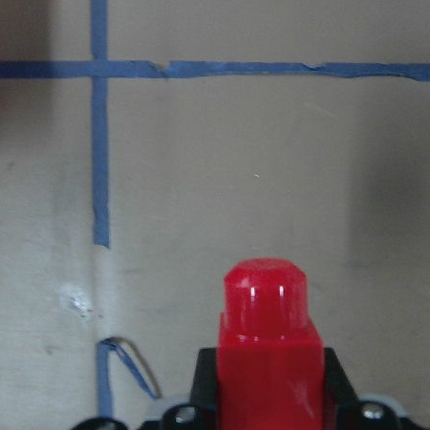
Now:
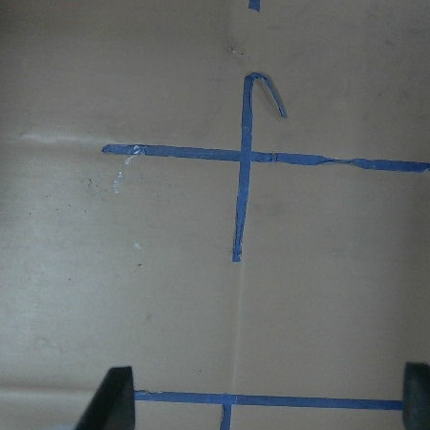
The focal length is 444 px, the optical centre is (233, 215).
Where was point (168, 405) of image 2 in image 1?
out of view
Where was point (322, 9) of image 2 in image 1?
[206, 237]
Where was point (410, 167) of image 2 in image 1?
out of view
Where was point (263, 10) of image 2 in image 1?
[116, 243]
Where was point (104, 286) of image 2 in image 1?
out of view
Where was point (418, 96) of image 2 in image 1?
[367, 361]
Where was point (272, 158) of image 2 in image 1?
out of view
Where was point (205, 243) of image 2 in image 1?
out of view
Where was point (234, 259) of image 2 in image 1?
out of view
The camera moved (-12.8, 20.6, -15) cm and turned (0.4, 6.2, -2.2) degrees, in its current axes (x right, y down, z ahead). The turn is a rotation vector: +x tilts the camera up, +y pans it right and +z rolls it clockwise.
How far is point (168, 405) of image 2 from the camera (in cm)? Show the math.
In image 1: out of view, so can't triangulate
Depth by eye ~ 44.4 cm
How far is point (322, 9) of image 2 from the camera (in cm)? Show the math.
In image 1: (206, 237)
Lens distortion: small
Corrected for the turn = (206, 237) rotated by (-0.4, -6.2, 2.2) degrees = (156, 238)
Shift in y = 238 - 9 = 229 px
Pixels from centre = 238 - 215 = 23 px
Depth = (focal length * move down - pixels from centre * move ahead) / shift = (444 * 20.6 - 23 * (-15)) / 229 = (9146.4 - (-345)) / 229 = 9491.4 / 229 = 41.4 cm
